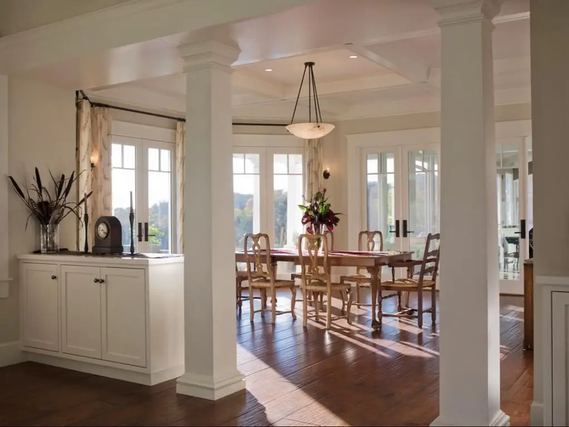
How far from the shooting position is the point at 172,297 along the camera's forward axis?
4703 millimetres

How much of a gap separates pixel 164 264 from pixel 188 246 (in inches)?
14.5

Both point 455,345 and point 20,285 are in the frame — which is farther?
point 20,285

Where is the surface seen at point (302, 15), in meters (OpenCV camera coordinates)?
(0.11, -1.20, 3.77)

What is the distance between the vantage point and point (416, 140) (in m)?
9.45

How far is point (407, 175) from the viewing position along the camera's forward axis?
956cm

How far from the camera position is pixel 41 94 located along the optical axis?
218 inches

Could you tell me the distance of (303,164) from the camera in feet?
33.3

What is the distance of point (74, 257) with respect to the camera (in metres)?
4.98

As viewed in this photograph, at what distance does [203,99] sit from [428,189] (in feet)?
19.3

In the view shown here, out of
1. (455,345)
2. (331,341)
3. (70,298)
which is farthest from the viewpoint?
(331,341)

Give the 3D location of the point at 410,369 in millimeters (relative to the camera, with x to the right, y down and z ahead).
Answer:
(988, 1227, 4887)

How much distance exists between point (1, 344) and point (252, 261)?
290cm

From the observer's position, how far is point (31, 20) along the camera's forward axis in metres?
5.08

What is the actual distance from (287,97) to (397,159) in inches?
79.3

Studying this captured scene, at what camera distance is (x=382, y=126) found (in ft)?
31.9

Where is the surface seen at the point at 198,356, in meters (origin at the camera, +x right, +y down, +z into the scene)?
(-0.59, 0.99, 4.30)

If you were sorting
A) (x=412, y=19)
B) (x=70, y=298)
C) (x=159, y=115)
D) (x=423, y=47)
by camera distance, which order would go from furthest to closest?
(x=159, y=115)
(x=423, y=47)
(x=70, y=298)
(x=412, y=19)

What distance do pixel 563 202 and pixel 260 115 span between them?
6860 mm

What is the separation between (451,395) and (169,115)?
6695mm

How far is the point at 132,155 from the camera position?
332 inches

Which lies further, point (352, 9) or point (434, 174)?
point (434, 174)

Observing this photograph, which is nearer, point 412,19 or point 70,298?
point 412,19
